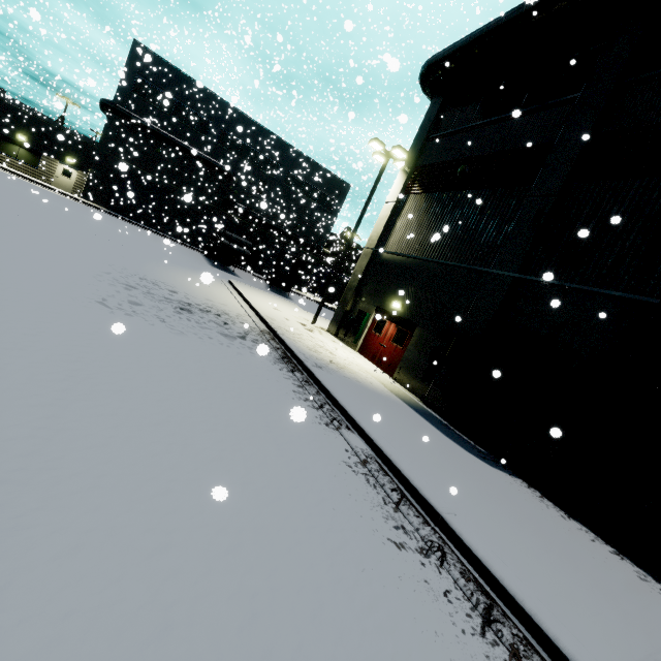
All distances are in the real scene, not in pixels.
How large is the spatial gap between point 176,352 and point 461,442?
7.37 metres

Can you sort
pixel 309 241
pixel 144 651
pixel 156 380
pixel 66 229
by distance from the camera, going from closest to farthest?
pixel 144 651 → pixel 156 380 → pixel 66 229 → pixel 309 241

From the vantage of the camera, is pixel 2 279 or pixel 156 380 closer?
pixel 156 380

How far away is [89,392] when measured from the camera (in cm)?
430

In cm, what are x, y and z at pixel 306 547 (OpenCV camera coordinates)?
(-25, 226, 344)

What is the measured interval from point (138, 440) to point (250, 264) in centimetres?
3810

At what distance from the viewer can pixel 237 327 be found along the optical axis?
11133 millimetres

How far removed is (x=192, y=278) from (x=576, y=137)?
16292 mm

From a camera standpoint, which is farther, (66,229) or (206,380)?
(66,229)

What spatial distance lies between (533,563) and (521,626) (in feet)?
3.99

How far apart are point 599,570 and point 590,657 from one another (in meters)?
2.65

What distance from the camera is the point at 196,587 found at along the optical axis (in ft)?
8.50

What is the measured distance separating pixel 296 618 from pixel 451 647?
5.14 feet

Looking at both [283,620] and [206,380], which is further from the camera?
[206,380]

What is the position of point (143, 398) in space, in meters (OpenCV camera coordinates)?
(-2.69, 0.97, 4.73)

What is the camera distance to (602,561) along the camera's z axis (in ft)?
18.4

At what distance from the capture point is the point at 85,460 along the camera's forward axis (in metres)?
3.27

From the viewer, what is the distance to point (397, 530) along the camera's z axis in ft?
14.4

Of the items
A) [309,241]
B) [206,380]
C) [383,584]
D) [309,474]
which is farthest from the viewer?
[309,241]

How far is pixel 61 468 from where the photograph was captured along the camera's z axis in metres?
3.06

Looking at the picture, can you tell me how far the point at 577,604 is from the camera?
4113 millimetres

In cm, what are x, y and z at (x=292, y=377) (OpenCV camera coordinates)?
(-99, 123, 866)

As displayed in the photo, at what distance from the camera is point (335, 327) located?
1742 cm
